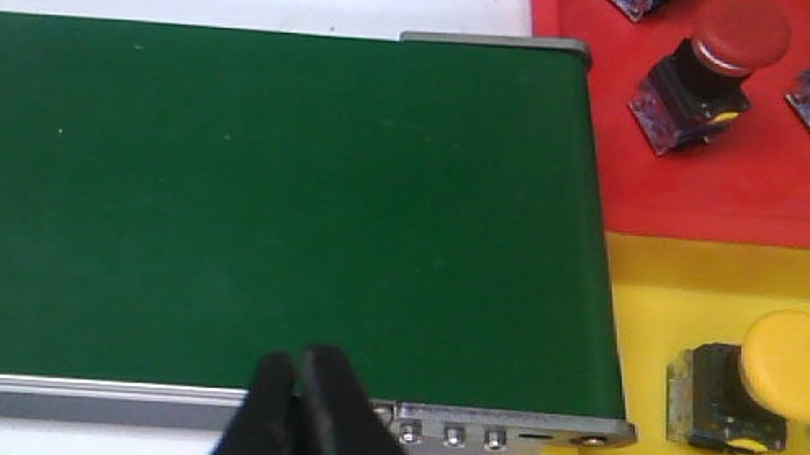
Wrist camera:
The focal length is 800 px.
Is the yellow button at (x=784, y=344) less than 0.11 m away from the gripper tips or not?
Nope
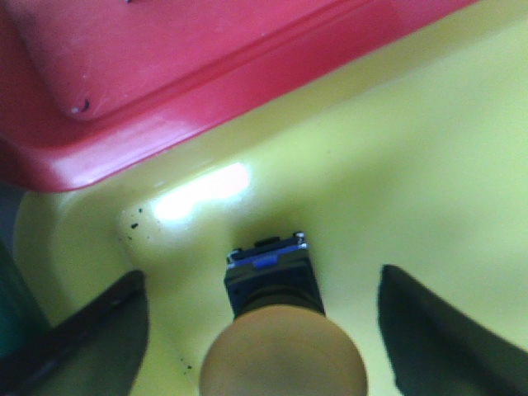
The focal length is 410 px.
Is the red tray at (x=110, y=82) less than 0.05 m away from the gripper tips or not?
Nope
